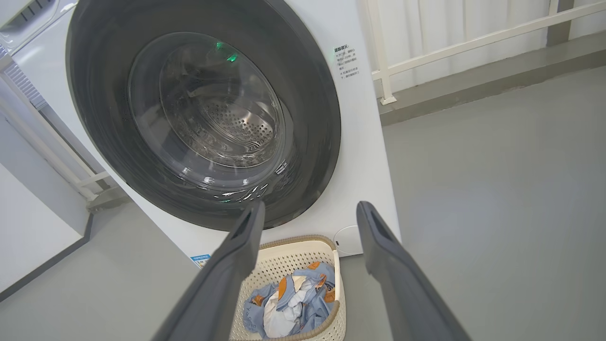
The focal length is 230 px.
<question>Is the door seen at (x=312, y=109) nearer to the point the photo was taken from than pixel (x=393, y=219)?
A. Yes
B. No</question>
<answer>A</answer>
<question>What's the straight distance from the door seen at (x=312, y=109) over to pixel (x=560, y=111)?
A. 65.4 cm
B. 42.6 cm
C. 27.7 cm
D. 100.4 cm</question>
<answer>D</answer>
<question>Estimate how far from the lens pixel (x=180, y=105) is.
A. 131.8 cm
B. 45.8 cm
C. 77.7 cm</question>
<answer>B</answer>
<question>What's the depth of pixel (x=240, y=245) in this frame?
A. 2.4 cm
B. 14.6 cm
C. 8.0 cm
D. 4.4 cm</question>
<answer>C</answer>
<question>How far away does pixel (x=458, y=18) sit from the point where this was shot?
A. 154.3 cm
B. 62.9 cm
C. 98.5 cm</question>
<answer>C</answer>
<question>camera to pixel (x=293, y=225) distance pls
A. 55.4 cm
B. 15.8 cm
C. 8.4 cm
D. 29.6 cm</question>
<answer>A</answer>
